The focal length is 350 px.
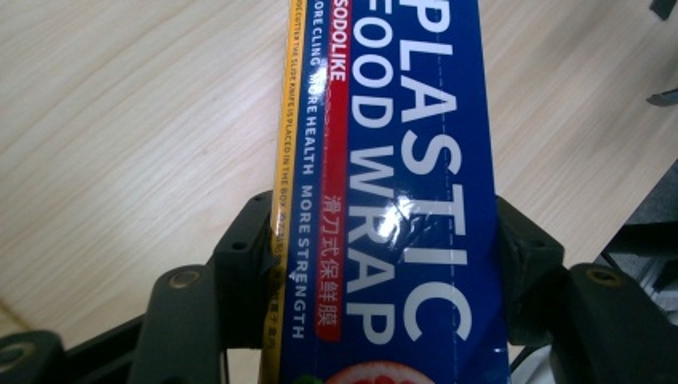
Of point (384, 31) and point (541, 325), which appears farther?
point (384, 31)

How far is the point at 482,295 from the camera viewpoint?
0.08 meters

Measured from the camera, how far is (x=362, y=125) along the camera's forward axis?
9.0 centimetres

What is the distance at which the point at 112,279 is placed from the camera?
222mm

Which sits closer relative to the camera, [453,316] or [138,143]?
[453,316]

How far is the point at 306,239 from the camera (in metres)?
0.08

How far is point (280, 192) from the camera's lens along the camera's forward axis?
8.6 centimetres

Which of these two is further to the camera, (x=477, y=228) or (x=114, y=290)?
(x=114, y=290)

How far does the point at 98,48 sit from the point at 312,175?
0.22m

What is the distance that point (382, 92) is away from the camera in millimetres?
93

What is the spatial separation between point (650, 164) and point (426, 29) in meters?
0.34

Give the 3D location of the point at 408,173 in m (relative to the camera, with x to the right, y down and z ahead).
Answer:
(0.017, -0.005, 0.087)

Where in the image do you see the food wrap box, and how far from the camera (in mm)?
(400, 183), 86 mm

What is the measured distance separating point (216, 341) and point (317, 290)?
0.093 feet

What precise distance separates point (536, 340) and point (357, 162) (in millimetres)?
58

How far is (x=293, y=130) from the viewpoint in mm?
89

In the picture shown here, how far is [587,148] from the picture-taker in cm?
30.1

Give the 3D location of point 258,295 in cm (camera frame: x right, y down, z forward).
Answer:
(-1.7, 2.2, 7.4)
